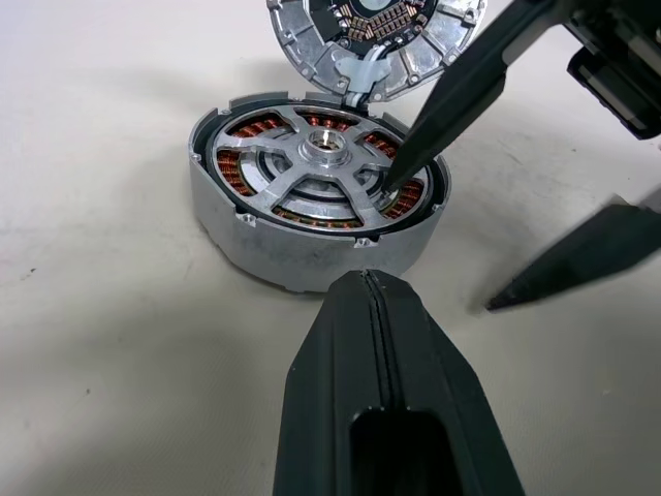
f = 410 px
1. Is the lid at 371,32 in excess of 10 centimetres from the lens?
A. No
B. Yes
B
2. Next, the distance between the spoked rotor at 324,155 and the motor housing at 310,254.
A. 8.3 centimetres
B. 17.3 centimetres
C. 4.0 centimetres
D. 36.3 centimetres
C
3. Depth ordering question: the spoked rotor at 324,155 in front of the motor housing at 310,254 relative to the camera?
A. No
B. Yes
A
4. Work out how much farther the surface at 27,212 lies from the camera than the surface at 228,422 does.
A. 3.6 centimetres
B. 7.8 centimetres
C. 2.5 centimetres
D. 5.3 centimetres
A
